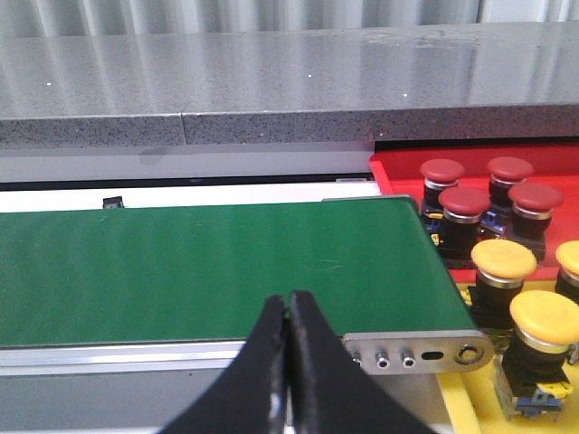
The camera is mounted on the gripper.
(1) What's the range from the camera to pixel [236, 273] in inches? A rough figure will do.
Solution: 12 inches.
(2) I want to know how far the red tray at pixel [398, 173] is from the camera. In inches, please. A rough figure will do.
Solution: 21 inches.
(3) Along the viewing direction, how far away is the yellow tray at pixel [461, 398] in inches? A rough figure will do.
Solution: 10 inches.
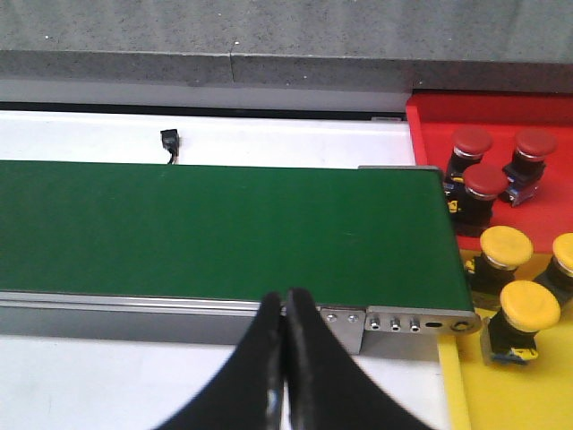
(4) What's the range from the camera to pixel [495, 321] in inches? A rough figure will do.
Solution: 13 inches.
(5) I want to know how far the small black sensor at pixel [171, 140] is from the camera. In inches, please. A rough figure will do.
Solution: 22 inches.
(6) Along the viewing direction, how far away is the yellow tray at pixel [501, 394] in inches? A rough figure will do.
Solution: 13 inches.
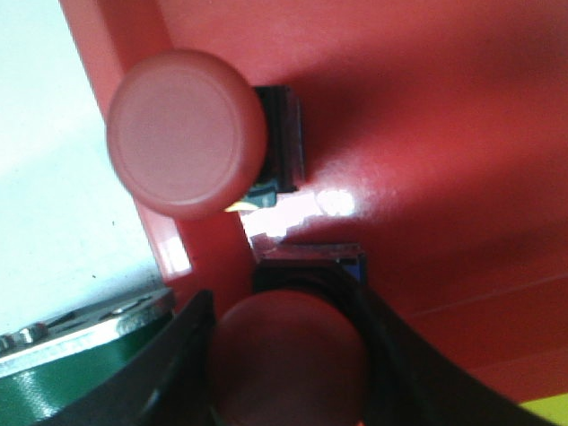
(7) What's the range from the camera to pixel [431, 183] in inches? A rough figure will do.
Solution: 6 inches.
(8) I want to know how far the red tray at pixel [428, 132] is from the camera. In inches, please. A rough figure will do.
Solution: 6 inches.
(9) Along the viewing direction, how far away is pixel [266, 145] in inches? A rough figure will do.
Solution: 4 inches.
